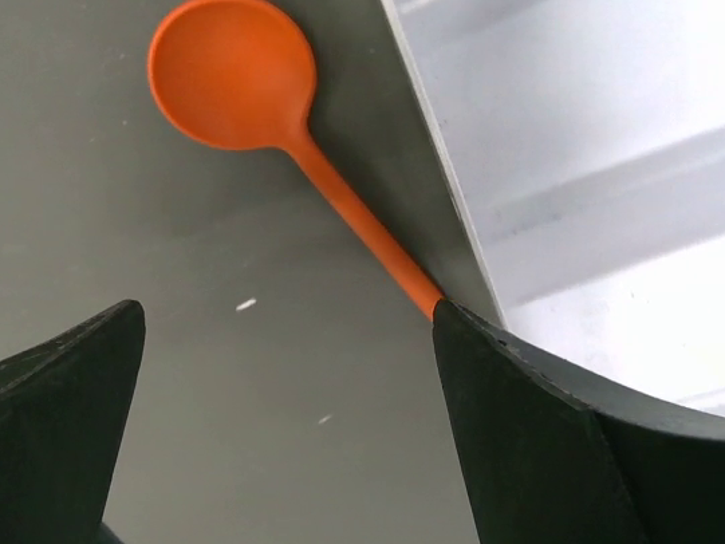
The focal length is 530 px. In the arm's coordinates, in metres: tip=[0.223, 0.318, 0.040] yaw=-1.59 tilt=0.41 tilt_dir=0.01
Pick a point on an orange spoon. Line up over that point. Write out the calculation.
Orange spoon: at (229, 58)
Where the gripper would land: (289, 262)
Offset right in the image ≈ -0.015 m
Offset up in the image ≈ 0.067 m
Image right, in the arm's axes = (cos(yaw), sin(yaw)) = (cos(-1.59), sin(-1.59)) = (-0.019, -1.000)
Image up, in the arm's axes = (-sin(yaw), cos(yaw)) = (1.000, -0.019)
Move = offset right × image right + offset up × image up = -0.015 × (-0.019, -1.000) + 0.067 × (1.000, -0.019) = (0.067, 0.014) m
Goal = tip + move = (0.223, 0.318) + (0.067, 0.014) = (0.290, 0.332) m
Distance to move = √(0.067² + 0.014²) = 0.068 m
Already lined up (within 0.02 m)? 0.068 ≥ 0.02, so no
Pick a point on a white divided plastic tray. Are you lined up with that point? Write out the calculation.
White divided plastic tray: at (563, 38)
Where the gripper would land: (289, 262)
Offset right in the image ≈ 0.071 m
Offset up in the image ≈ 0.072 m
Image right, in the arm's axes = (cos(yaw), sin(yaw)) = (cos(-1.59), sin(-1.59)) = (-0.019, -1.000)
Image up, in the arm's axes = (-sin(yaw), cos(yaw)) = (1.000, -0.019)
Move = offset right × image right + offset up × image up = 0.071 × (-0.019, -1.000) + 0.072 × (1.000, -0.019) = (0.071, -0.072) m
Goal = tip + move = (0.223, 0.318) + (0.071, -0.072) = (0.294, 0.246) m
Distance to move = √(0.071² + (-0.072)²) = 0.101 m
Lined up (within 0.02 m)? 0.101 ≥ 0.02, so no
